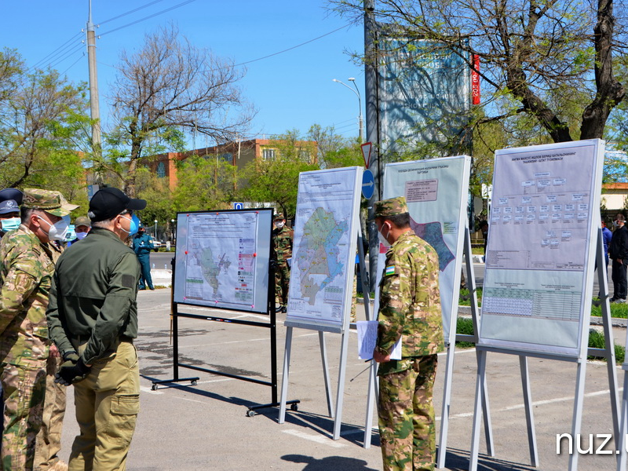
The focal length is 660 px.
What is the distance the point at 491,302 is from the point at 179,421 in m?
3.61

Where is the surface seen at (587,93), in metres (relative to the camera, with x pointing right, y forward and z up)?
(5.48, 13.20, 2.84)

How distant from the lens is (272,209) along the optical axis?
744cm

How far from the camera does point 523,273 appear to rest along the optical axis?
5012 mm

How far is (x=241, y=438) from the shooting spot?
6359 mm

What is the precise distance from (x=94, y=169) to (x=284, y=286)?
1262 cm

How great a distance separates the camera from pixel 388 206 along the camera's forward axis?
4853 millimetres

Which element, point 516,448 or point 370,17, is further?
point 370,17

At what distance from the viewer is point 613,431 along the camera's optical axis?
5.68 meters

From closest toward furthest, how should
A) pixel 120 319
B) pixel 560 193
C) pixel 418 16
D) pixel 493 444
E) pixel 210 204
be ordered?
1. pixel 120 319
2. pixel 560 193
3. pixel 493 444
4. pixel 418 16
5. pixel 210 204

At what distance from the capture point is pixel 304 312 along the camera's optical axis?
268 inches

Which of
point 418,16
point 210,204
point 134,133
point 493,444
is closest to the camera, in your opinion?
point 493,444

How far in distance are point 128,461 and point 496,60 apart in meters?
9.88

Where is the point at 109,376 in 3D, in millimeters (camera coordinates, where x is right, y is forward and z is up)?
(-1273, 4159, -877)

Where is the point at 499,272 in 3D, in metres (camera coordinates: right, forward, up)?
(1.46, 5.17, -0.29)

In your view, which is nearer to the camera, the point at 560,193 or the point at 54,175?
the point at 560,193

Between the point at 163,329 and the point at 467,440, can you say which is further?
the point at 163,329

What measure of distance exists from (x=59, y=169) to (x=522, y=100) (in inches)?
767

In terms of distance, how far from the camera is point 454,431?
649cm

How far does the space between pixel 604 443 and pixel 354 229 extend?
9.59ft

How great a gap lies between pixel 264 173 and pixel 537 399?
4523 centimetres

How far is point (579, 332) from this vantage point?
465 cm

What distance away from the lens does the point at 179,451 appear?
234 inches
